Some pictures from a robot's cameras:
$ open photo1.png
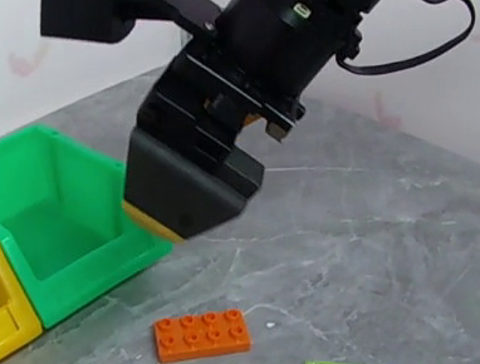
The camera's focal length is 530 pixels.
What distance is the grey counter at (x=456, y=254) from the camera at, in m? 0.452
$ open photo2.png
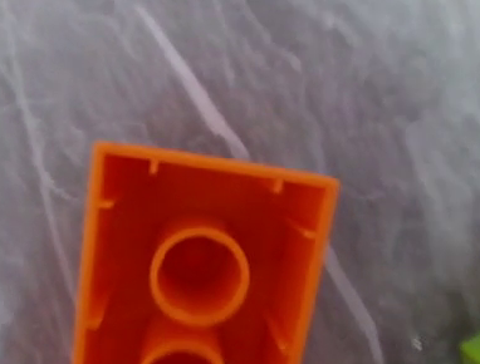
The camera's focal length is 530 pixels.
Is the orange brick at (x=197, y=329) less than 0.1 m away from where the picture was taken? yes
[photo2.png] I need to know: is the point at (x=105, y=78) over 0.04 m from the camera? yes
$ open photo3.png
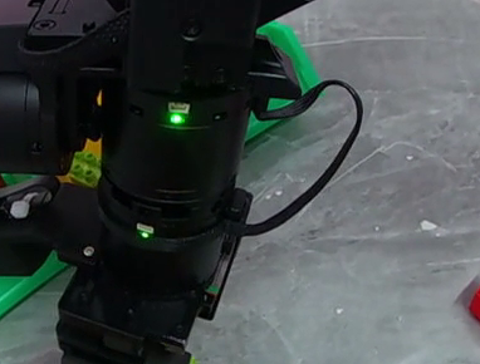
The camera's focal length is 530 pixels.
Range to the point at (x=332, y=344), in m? 0.317
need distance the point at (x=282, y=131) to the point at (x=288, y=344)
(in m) 0.211
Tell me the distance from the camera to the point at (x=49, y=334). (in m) 0.338
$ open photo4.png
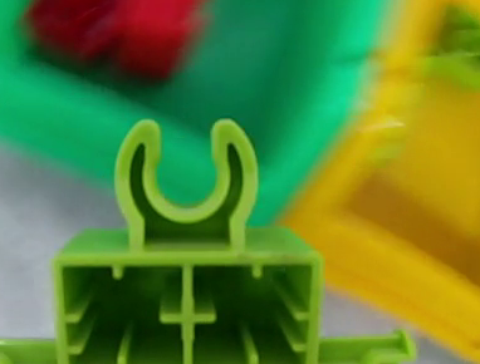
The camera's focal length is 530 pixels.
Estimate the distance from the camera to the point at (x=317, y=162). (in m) 0.148
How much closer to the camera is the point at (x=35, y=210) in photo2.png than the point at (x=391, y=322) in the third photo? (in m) 0.238
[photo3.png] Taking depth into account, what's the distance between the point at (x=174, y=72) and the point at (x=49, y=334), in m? 0.261
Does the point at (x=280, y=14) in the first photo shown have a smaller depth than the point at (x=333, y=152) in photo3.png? yes
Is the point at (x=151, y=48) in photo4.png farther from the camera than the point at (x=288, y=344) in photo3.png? no
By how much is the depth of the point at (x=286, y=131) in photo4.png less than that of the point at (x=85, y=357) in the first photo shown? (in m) 0.178
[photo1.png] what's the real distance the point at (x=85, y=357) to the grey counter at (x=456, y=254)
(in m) 0.333
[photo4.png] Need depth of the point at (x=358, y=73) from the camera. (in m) 0.138
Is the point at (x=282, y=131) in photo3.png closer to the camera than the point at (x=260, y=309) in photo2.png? no
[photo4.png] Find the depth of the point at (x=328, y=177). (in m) 0.151
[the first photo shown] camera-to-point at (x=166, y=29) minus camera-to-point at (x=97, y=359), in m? 0.498
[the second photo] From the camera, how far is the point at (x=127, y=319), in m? 0.075
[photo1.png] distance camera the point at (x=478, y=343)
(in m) 0.362
